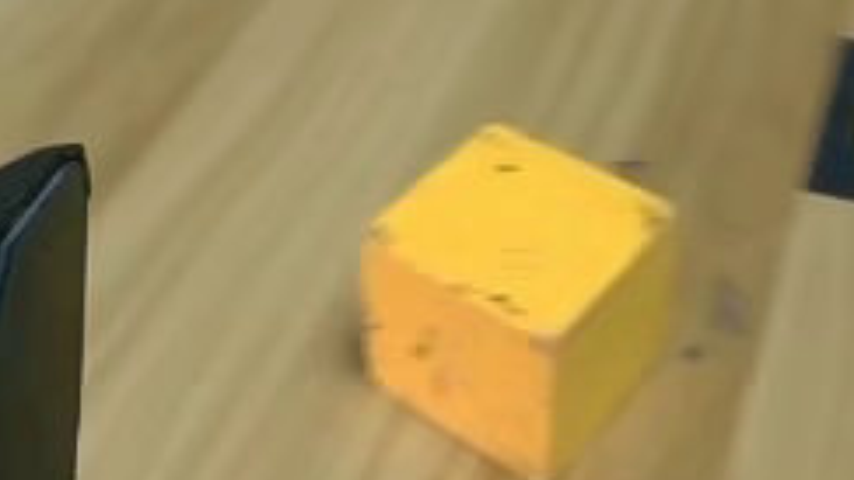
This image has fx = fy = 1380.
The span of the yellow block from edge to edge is 6 centimeters.
